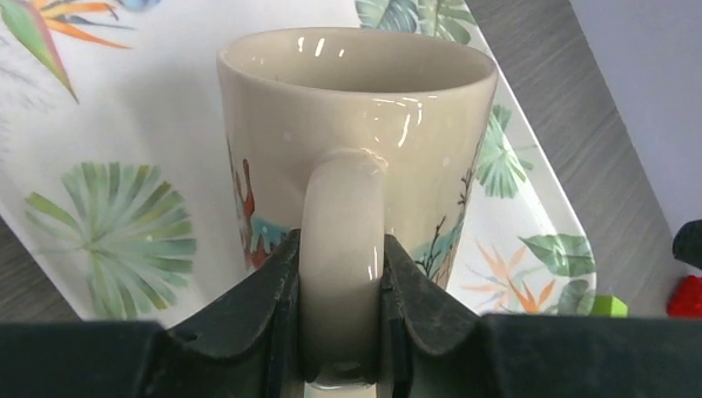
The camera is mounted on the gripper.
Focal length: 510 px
Operator: Seen from the camera, which is farther off, pixel x=666, y=141 or pixel x=328, y=208?
(A) pixel x=666, y=141
(B) pixel x=328, y=208
Robot: (A) pixel x=666, y=141
Operator: What's the depth to pixel x=56, y=231?
(A) 204 mm
(B) 71 mm
(C) 120 mm
Robot: (A) 204 mm
Operator: How far away does pixel x=55, y=285 sit from the point where this was shot?
(A) 189 mm
(B) 121 mm
Robot: (A) 189 mm
Operator: What depth would a depth sensor at the camera report for pixel x=357, y=190?
(A) 116 mm
(B) 68 mm
Robot: (A) 116 mm
Operator: Guess how far pixel x=591, y=233 is from the lens.
(A) 439 mm
(B) 227 mm
Robot: (A) 439 mm
Operator: Guess how far pixel x=264, y=209 is from the lens.
(A) 152 mm
(B) 89 mm
Robot: (A) 152 mm
